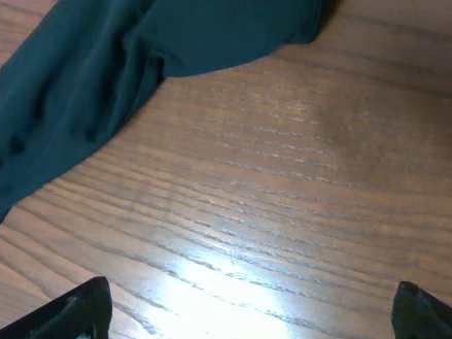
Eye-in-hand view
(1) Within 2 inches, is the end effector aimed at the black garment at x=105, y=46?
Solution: Nope.
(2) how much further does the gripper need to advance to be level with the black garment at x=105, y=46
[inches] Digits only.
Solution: 6.0
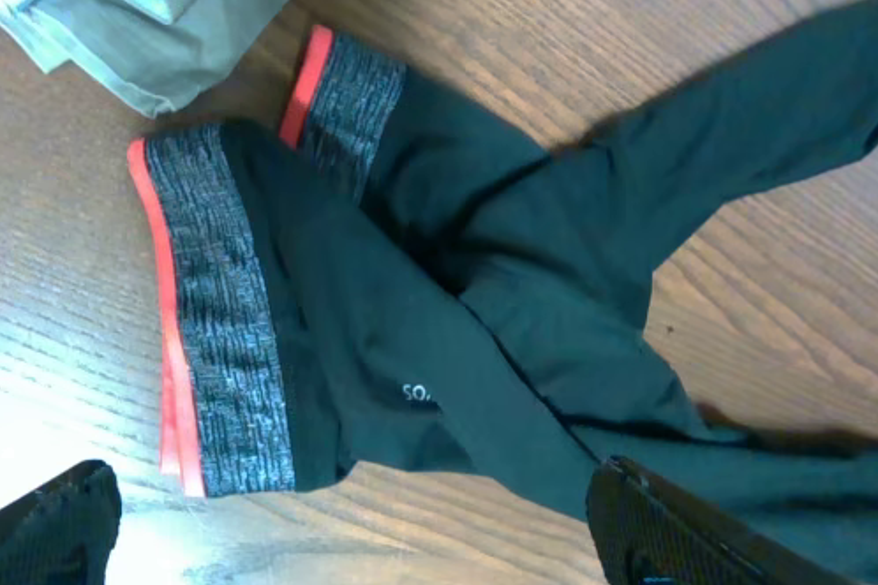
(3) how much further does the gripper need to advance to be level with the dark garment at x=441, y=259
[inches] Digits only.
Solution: 7.1
